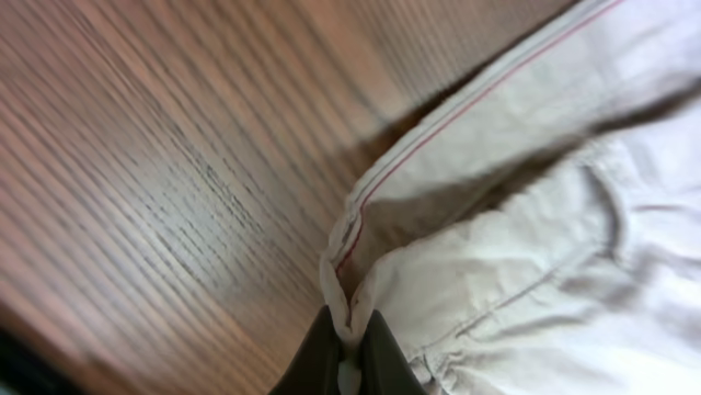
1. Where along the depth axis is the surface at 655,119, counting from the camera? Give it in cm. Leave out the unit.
15.0
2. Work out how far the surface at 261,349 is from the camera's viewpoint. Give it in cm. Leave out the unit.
17.3
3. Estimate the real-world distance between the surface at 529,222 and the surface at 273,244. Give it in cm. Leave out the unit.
11.4
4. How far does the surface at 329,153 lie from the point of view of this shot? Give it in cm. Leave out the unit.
14.8
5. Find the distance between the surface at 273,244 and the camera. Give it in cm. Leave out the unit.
15.8
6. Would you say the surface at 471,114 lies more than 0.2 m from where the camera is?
no
